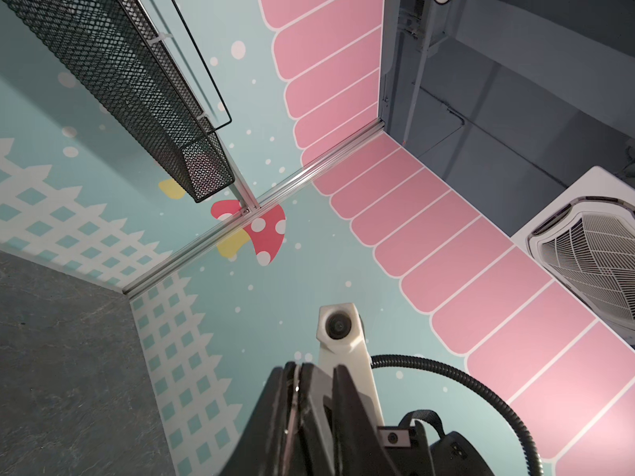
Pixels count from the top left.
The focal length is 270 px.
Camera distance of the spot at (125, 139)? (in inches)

19.6 inches

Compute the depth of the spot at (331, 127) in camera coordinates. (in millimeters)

821 millimeters

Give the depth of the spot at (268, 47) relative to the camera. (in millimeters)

539 millimeters

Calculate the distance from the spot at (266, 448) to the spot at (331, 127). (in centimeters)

84.6 centimeters

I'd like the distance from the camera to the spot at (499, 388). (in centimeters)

58.7 centimeters

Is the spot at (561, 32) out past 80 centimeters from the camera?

yes

